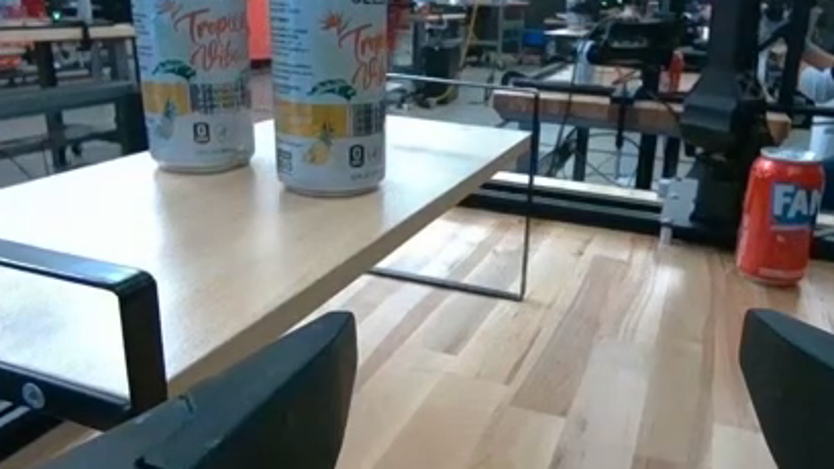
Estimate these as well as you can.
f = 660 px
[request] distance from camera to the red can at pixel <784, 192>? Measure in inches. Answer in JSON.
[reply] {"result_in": 24.1}
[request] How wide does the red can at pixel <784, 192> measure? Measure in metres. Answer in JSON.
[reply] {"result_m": 0.066}
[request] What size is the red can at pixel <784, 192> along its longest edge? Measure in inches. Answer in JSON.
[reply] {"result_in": 5.0}
